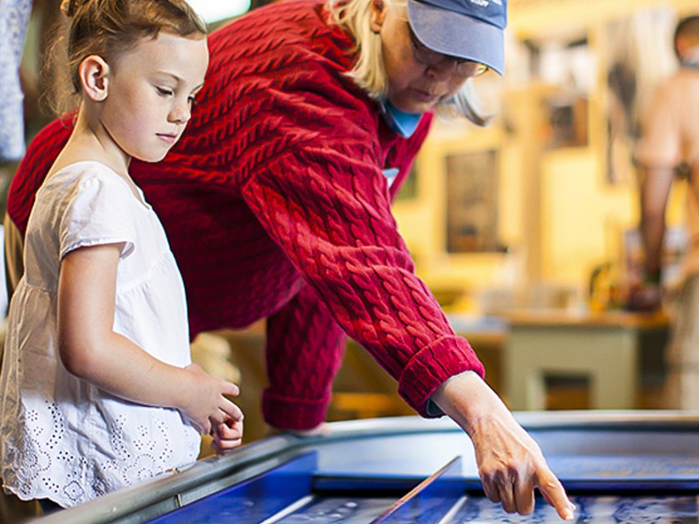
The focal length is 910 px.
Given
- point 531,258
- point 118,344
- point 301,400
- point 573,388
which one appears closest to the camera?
point 118,344

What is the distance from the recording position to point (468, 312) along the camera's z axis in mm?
5417

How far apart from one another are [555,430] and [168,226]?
64 cm

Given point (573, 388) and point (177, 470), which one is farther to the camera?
point (573, 388)

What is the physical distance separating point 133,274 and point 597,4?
5328 mm

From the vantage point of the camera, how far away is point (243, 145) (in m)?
1.06

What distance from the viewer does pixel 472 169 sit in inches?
255

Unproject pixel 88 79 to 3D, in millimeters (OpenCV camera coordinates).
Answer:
(-253, -177, 878)

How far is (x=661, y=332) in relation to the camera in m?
3.68

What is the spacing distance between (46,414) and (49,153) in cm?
41

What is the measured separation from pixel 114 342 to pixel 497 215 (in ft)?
18.4

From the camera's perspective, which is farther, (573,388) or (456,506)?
(573,388)

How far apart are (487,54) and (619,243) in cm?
377

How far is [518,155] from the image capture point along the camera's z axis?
537 centimetres

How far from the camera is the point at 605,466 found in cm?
120

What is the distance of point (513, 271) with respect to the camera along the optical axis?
553 cm

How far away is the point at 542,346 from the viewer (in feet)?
12.0

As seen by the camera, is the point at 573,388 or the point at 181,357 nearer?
the point at 181,357

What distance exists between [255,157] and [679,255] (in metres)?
3.76

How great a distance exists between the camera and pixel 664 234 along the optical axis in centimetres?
351

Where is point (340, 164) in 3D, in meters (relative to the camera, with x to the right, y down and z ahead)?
(-0.01, -0.11, 0.98)

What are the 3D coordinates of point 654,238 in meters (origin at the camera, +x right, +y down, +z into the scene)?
(1.16, -0.09, 3.48)

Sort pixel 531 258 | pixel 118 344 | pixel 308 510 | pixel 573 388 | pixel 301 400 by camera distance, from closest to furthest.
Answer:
pixel 118 344
pixel 308 510
pixel 301 400
pixel 573 388
pixel 531 258
